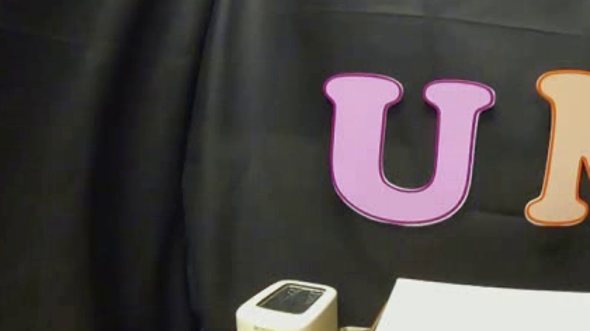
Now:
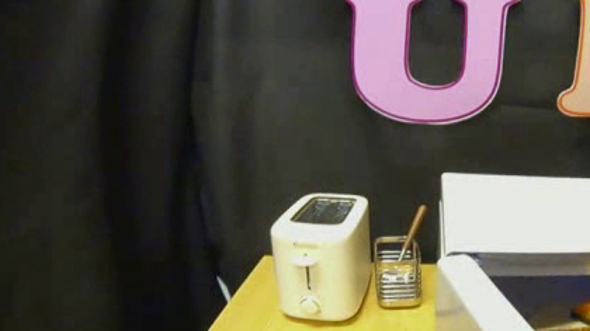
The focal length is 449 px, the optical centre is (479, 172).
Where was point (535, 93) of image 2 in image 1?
[505, 200]
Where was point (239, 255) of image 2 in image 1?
[217, 325]
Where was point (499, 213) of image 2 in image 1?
[427, 329]
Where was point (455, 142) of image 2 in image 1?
[427, 242]
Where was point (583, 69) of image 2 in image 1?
[553, 178]
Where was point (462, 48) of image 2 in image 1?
[434, 153]
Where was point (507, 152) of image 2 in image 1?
[476, 255]
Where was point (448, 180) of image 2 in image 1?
[400, 286]
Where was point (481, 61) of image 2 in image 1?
[451, 166]
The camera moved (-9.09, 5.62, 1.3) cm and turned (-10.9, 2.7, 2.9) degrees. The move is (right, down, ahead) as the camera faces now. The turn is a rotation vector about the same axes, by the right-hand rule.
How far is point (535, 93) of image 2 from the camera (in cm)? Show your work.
Same point in image 1: (505, 200)
Lens distortion: too large to triangulate
Depth ≈ 76.7 cm
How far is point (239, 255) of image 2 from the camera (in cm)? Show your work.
Same point in image 1: (217, 325)
Lens distortion: too large to triangulate
Depth ≈ 79.8 cm
